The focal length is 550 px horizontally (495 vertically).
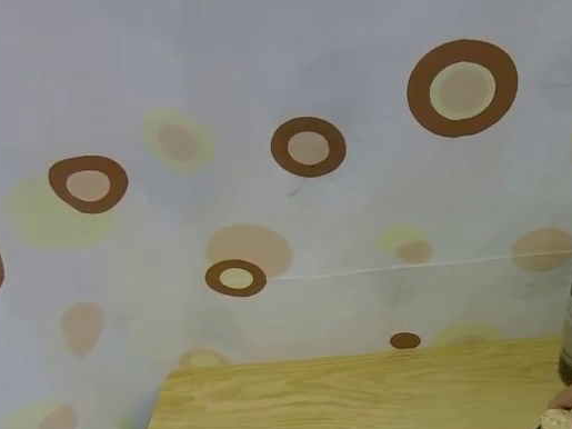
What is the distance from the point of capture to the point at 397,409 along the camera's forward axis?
2.251 feet

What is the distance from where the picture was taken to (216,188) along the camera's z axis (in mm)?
611

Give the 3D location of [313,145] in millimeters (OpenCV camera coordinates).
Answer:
(30, -76, 565)

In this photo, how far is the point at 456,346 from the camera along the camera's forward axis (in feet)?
2.40

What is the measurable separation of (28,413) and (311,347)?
353 millimetres

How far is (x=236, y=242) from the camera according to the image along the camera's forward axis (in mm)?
664

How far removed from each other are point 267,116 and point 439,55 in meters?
0.17

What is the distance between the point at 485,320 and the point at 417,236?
195 millimetres

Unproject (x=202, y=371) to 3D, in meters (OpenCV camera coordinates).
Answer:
(-0.120, 0.256, 0.818)

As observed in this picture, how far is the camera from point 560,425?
0.32 m

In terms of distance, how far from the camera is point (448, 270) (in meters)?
0.64

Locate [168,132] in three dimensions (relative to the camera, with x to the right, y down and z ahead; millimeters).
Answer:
(-109, -85, 568)

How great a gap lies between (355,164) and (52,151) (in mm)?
288

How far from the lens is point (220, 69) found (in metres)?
0.51

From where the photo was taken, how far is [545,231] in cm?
58.2

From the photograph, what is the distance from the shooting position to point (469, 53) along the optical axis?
0.47 meters

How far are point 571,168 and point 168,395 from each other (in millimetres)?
635
